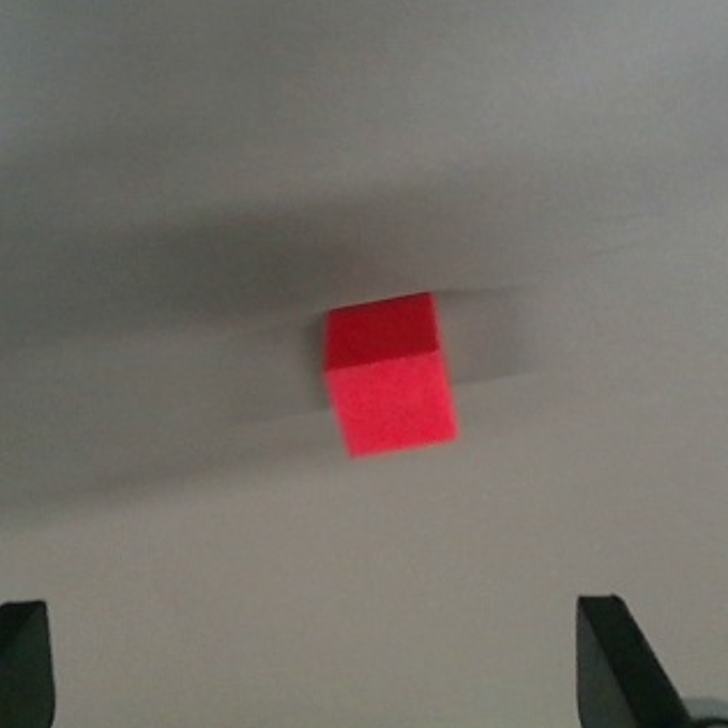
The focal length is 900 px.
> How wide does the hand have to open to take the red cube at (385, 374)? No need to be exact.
4 centimeters
